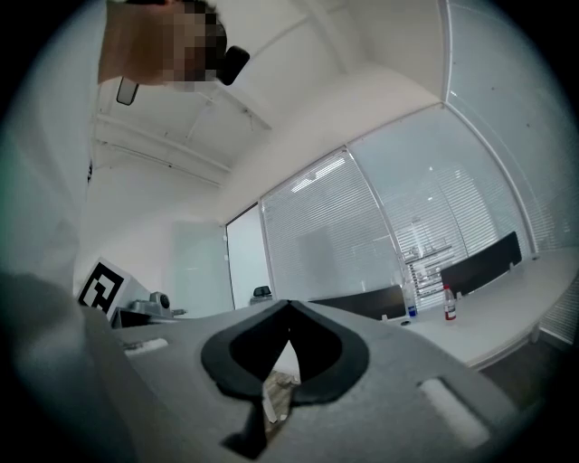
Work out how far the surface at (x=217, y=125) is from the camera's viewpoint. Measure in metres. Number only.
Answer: 1.65
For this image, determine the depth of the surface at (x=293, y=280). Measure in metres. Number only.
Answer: 1.28
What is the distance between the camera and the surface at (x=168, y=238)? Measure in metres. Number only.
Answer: 1.46
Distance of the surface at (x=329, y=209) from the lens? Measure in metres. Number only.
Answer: 1.19
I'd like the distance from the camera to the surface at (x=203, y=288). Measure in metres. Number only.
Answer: 1.56
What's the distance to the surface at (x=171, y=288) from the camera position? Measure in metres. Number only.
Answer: 1.29
